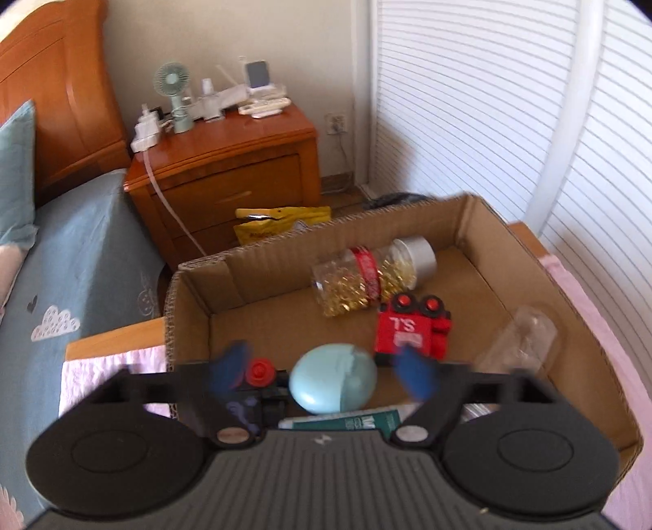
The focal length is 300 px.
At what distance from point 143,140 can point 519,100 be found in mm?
896

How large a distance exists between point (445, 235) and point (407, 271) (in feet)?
0.23

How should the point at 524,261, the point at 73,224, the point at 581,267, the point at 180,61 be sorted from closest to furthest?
1. the point at 524,261
2. the point at 581,267
3. the point at 73,224
4. the point at 180,61

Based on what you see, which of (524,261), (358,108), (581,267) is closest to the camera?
(524,261)

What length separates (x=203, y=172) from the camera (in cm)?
63.7

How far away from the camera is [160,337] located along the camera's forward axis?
0.25m

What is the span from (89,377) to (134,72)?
0.92 m

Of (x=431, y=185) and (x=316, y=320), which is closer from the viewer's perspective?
(x=316, y=320)

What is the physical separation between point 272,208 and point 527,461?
0.80 meters

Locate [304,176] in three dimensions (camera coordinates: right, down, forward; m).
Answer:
(-0.046, -0.250, 0.751)

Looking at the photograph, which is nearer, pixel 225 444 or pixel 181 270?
pixel 225 444

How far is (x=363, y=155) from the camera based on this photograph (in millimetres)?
1191

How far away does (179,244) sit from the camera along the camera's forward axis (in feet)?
2.48

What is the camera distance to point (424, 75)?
67.9cm

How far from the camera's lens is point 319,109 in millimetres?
1011

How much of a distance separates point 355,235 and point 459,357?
0.399ft

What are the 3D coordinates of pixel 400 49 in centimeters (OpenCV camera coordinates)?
(23.8, -68.4, 71.5)

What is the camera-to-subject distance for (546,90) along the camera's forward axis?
35.2cm

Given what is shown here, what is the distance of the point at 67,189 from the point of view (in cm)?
64.3

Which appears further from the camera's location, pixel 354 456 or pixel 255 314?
pixel 255 314

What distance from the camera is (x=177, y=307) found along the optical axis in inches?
7.21

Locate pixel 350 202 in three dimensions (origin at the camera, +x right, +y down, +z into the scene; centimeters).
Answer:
(12.0, -30.0, 125.5)

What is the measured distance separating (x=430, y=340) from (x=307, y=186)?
2.164ft
